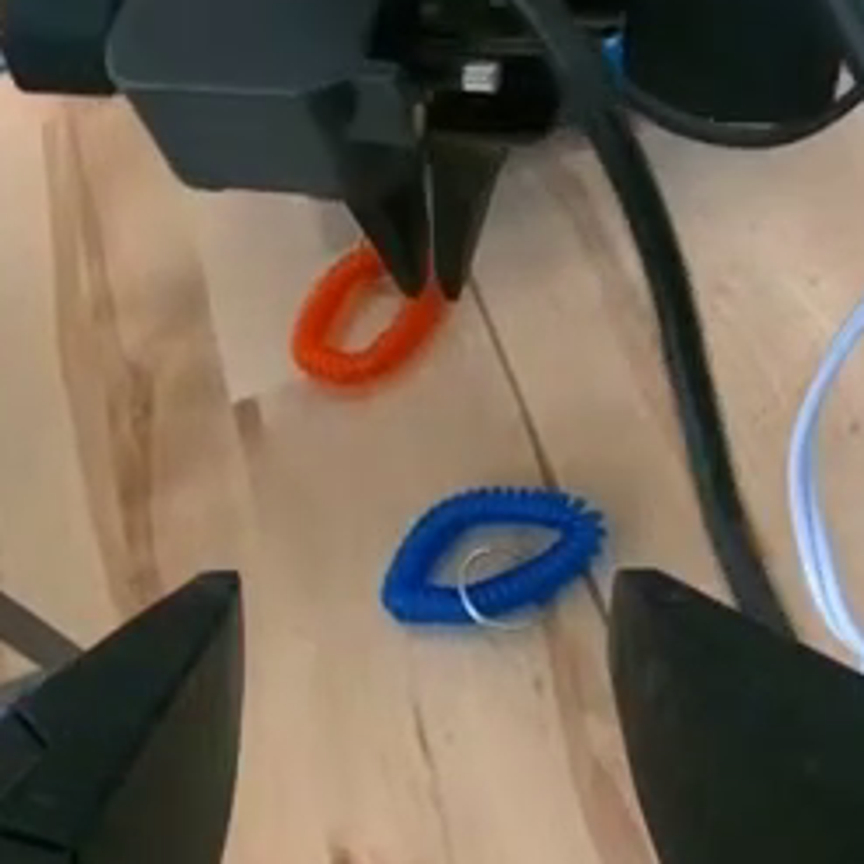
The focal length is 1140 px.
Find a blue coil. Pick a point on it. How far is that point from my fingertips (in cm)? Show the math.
Where the fingertips would meet: pixel (436, 610), depth ≈ 11.0 cm
Blue coil: pixel (480, 508), depth ≈ 31.3 cm
Forward = object depth - fingertip depth = 31.3 - 11.0 = 20.3 cm
Right of the fingertips ≈ 3.1 cm
Down from the fingertips ≈ 0.7 cm
Total distance = √(forward² + right² + down²) = √(20.3² + 3.1² + 0.7²) = 20.5 cm
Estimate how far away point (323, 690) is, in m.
0.309
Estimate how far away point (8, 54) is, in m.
0.261
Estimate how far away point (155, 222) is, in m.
0.424
